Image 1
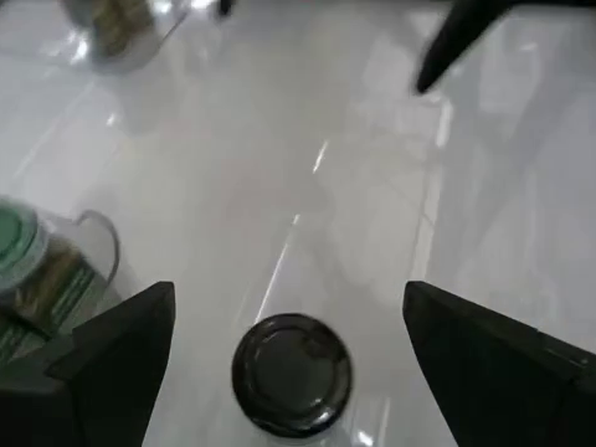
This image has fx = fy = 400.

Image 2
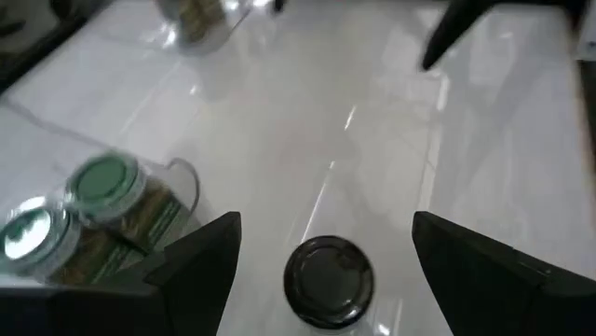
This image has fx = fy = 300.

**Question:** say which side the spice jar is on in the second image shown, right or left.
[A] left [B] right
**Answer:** [A] left

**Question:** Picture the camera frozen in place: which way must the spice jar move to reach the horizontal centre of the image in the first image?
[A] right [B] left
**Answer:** [A] right

